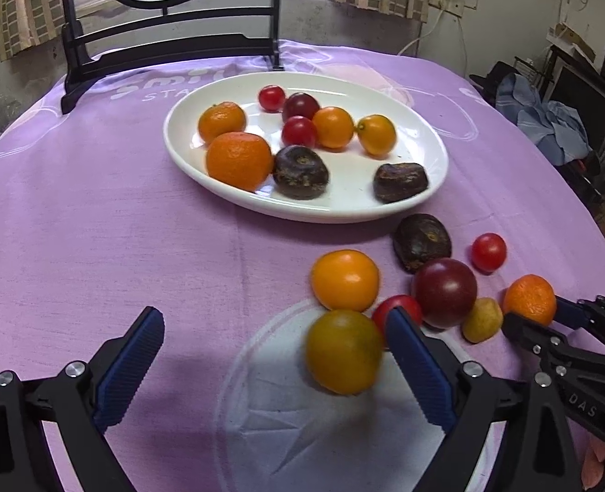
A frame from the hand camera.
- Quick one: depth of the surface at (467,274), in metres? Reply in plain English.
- Looks like 0.142m.
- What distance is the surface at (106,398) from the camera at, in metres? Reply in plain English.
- Estimated at 0.057m.
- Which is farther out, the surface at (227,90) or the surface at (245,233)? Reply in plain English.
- Looks like the surface at (227,90).
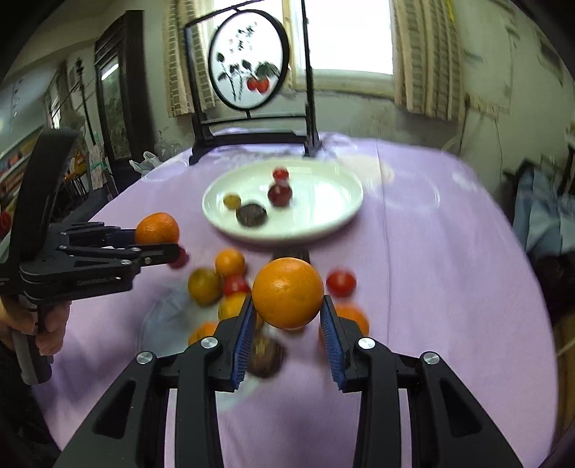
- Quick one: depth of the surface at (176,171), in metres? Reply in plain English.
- Looks like 0.532m.
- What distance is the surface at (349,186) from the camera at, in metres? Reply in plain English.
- Estimated at 0.354m.
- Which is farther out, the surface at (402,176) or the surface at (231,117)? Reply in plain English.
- Looks like the surface at (231,117).
